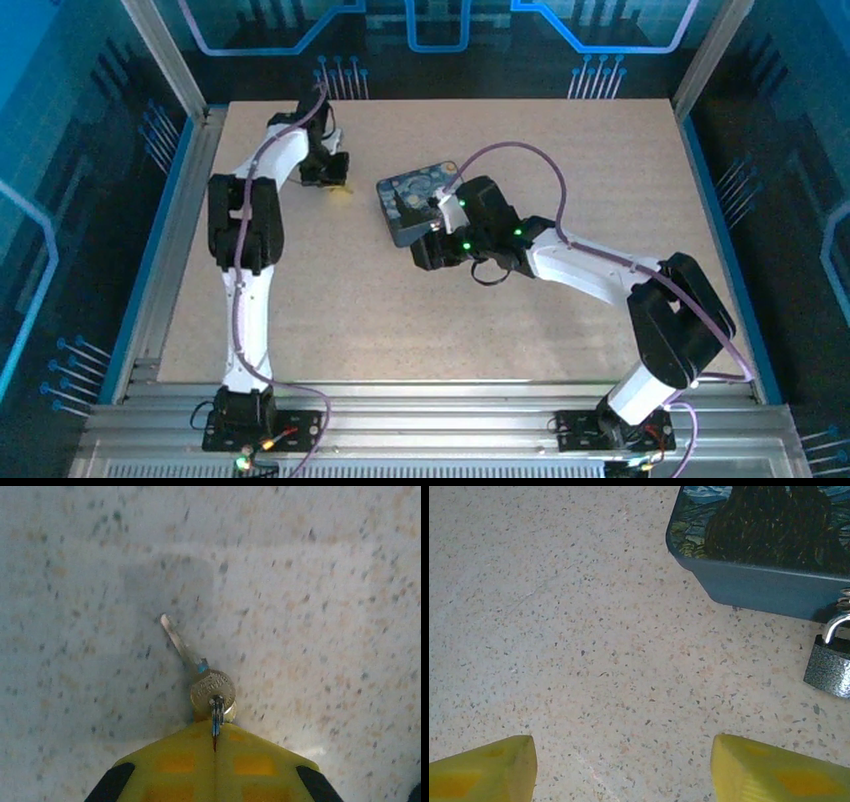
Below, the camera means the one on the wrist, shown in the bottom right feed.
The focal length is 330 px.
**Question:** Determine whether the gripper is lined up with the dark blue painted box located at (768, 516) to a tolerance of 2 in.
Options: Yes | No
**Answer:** No

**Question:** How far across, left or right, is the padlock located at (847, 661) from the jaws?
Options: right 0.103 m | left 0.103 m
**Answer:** right 0.103 m

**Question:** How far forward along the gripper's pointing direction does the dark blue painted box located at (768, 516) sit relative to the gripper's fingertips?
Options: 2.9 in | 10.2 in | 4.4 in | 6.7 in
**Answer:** 2.9 in

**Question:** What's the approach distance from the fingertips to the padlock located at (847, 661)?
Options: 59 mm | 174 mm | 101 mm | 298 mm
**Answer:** 59 mm

